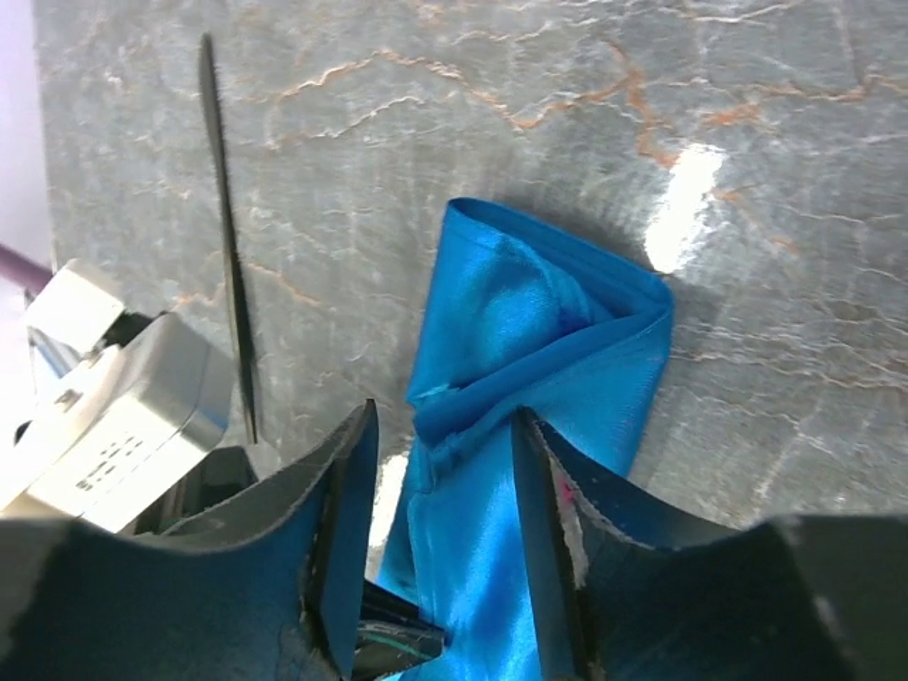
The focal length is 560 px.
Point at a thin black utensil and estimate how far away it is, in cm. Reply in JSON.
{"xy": [237, 311], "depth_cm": 29.9}
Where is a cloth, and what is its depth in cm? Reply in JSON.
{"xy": [544, 322], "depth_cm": 16.4}
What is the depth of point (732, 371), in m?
0.151
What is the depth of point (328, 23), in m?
0.217
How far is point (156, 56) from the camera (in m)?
0.305
